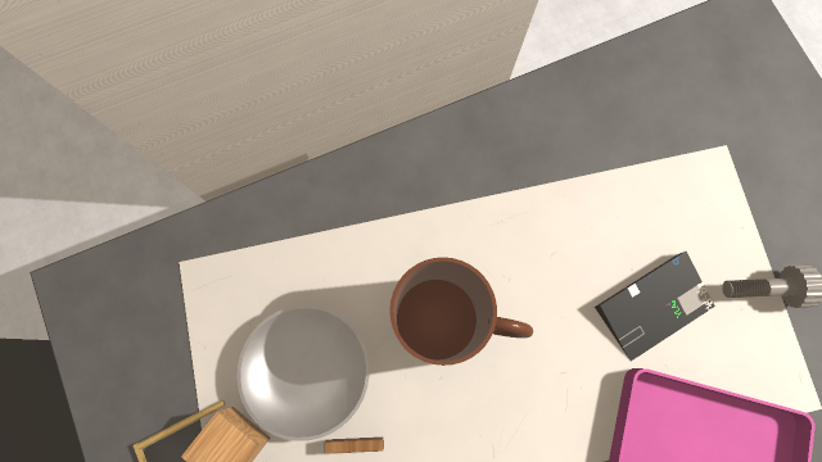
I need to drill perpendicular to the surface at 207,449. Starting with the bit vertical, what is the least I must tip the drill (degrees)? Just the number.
0
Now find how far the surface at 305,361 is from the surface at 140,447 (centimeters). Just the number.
16
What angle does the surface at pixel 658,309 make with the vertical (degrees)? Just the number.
74
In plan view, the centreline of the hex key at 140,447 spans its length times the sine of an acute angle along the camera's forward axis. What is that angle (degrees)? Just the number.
27
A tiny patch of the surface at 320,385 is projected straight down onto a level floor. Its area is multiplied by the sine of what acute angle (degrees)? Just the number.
90
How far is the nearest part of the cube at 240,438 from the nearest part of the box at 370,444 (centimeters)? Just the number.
5
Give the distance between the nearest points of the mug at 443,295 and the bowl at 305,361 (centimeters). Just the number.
3
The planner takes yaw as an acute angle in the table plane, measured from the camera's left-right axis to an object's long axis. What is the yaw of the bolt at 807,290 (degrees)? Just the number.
2
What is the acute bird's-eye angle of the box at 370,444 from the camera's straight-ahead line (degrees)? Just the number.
86
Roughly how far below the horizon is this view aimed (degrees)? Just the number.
78
